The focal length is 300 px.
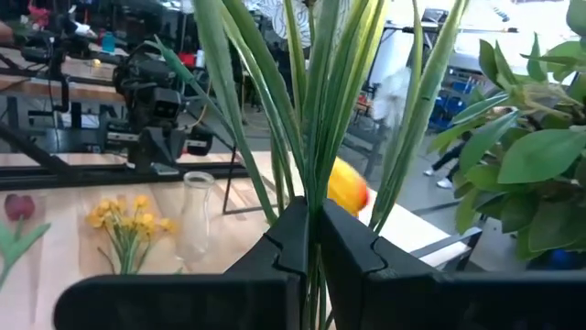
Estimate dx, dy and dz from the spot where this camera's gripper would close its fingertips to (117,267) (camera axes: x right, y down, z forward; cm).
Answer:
(-27.3, 13.9, 33.5)

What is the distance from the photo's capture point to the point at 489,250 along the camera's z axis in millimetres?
2651

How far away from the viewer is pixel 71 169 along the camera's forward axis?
631mm

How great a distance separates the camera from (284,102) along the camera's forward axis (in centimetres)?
11.6

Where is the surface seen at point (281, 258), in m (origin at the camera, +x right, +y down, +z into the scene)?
(-0.002, 0.020, 0.064)

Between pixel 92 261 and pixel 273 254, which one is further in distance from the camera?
pixel 92 261

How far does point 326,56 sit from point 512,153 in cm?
12.1

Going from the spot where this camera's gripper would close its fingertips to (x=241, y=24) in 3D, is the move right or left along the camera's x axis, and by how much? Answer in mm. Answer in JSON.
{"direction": "left", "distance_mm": 30}

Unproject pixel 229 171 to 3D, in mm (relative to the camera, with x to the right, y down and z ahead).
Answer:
(-175, 25, 838)

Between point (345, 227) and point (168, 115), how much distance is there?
525mm

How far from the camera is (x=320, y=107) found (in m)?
0.108

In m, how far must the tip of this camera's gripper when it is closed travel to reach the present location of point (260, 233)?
0.530

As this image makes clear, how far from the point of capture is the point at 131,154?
673mm

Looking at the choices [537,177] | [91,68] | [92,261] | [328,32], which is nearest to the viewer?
[328,32]

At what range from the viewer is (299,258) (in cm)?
6.4

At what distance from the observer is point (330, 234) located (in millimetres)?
85

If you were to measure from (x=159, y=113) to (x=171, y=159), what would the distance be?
95mm

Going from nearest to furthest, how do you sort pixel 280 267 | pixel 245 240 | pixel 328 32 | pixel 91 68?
1. pixel 280 267
2. pixel 328 32
3. pixel 245 240
4. pixel 91 68

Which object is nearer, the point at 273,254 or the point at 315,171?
the point at 273,254

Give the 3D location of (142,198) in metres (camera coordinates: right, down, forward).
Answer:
(-0.283, 0.067, 0.562)

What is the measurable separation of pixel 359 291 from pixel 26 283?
0.503m

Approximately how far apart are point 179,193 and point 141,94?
244mm

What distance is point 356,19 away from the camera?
108mm

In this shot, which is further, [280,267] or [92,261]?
[92,261]

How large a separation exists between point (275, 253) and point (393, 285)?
0.026 m

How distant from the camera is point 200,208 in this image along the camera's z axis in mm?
482

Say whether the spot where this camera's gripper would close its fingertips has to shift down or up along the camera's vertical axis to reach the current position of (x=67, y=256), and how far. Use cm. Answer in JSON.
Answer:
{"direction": "down", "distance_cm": 12.2}
